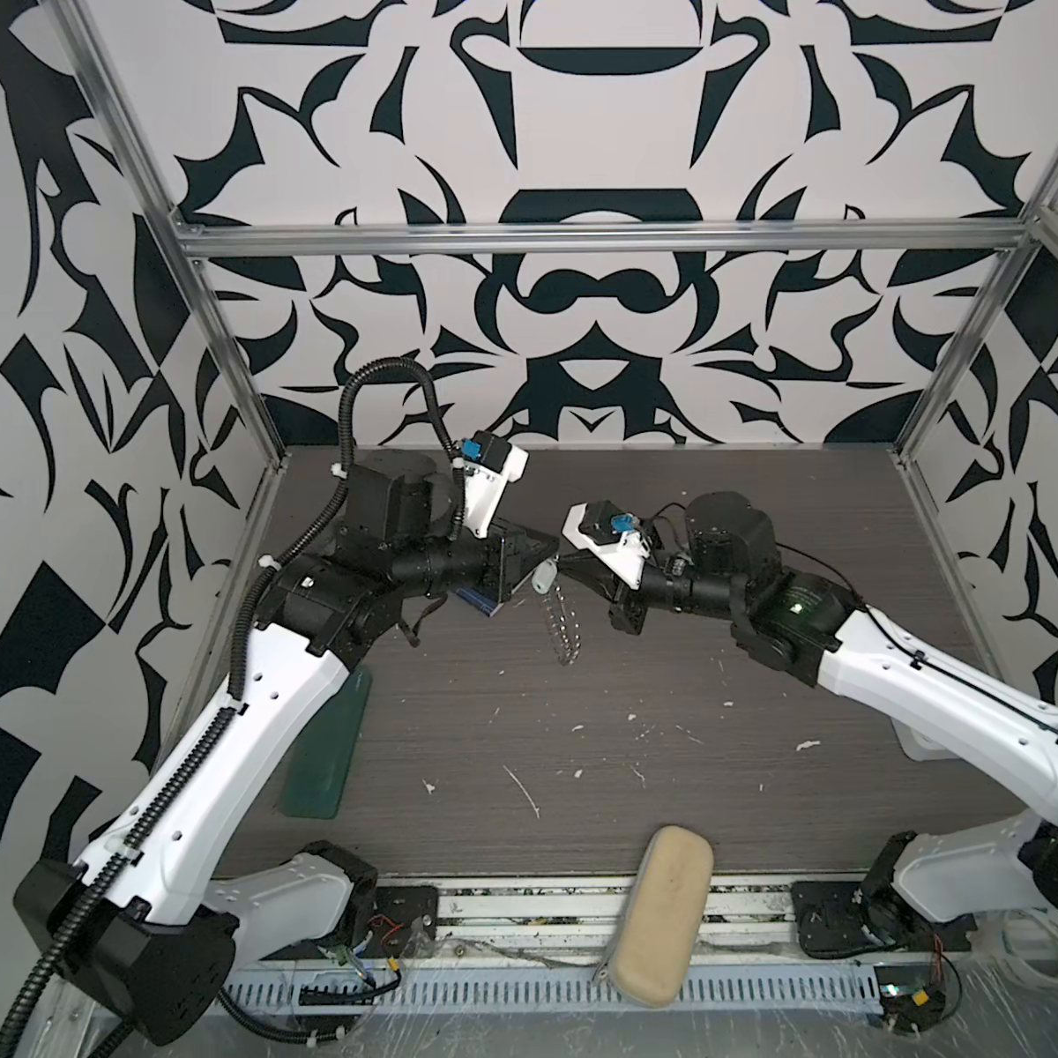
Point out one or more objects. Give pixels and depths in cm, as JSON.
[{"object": "beige oblong pouch", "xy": [663, 932], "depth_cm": 72.4}, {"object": "perforated white cable tray", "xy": [326, 989], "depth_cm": 74.0}]
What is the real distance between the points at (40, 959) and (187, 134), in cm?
89.8
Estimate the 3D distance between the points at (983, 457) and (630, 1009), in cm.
93.2
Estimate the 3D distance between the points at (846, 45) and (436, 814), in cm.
105.1
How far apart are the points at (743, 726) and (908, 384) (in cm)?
68.4
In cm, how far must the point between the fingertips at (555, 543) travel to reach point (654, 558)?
10.8
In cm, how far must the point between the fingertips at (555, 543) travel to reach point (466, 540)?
11.8
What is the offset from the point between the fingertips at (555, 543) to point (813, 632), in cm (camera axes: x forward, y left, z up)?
-15.4, -20.5, -6.4
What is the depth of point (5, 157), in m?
0.68
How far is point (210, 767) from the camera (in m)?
0.42
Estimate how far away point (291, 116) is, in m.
0.84
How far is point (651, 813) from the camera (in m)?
0.84
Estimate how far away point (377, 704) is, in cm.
92.3
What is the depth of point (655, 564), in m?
0.62
